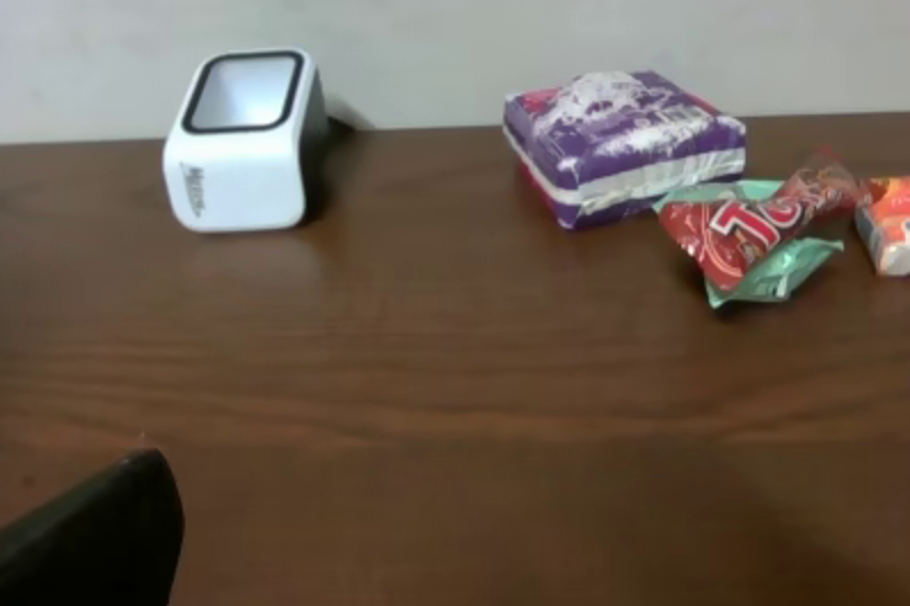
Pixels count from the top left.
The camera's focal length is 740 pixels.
| TCP lateral offset to the white barcode scanner (centimeters) | 18.4 left |
| end effector to the red candy bar axial (centimeters) | 24.6 |
| the red candy bar left/right from fingers (centimeters) | 9.1 right |
